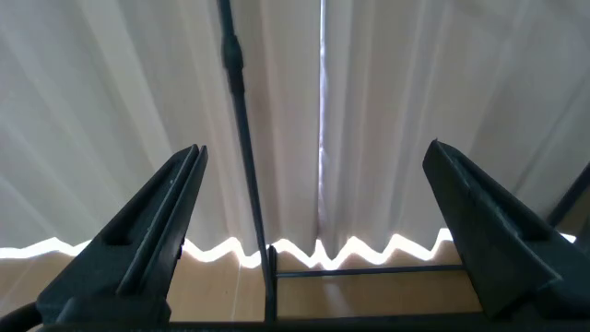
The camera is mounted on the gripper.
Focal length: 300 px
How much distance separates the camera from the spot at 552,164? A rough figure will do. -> about 84 centimetres
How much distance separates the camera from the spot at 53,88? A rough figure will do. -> about 71 centimetres
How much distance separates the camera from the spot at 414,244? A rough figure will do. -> about 109 centimetres
